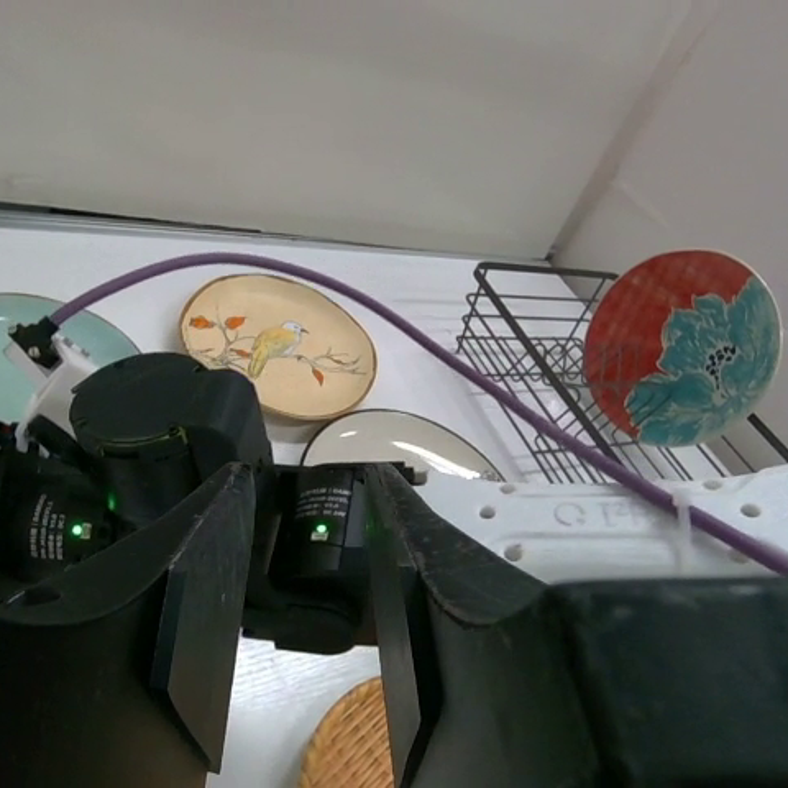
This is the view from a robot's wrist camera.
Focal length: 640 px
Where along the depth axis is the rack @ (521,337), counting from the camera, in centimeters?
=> ~66.6 cm.
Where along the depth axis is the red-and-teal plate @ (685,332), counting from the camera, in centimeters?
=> ~68.4 cm.
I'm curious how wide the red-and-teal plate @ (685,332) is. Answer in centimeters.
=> ~20.5 cm.
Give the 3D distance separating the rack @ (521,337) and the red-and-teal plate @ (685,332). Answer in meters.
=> ~0.184 m.
